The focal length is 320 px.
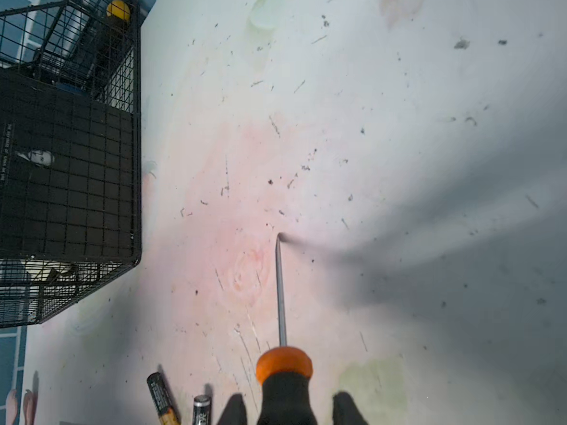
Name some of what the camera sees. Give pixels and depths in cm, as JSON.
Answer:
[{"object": "screwdriver", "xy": [283, 401], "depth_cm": 8.6}]

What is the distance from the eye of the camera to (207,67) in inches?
10.34

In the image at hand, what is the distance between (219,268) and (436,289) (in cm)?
13.7

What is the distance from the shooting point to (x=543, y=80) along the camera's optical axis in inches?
4.13

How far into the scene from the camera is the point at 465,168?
0.384ft

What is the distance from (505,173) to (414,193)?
3.1cm

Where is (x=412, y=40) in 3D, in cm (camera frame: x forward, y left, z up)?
(13.9, -5.5, 6.8)

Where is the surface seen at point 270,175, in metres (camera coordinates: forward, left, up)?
(0.191, 0.008, 0.020)

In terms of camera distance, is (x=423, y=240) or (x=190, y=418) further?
(x=190, y=418)

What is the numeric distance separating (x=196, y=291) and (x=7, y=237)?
0.14 meters

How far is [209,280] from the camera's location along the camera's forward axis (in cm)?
21.9

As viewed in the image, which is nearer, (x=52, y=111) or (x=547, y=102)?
(x=547, y=102)

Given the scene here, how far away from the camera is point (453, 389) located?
109mm

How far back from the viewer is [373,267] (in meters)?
0.14

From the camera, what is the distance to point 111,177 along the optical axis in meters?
0.31

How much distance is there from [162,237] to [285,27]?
0.18 meters

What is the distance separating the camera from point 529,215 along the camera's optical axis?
0.10 metres

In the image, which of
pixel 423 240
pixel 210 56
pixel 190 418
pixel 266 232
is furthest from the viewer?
pixel 210 56
